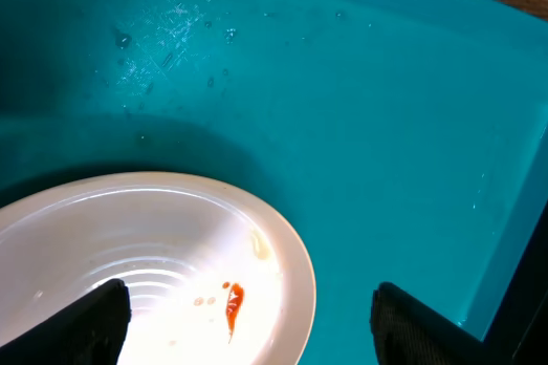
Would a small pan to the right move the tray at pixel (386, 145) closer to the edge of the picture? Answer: no
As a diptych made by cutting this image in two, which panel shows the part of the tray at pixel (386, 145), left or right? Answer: right
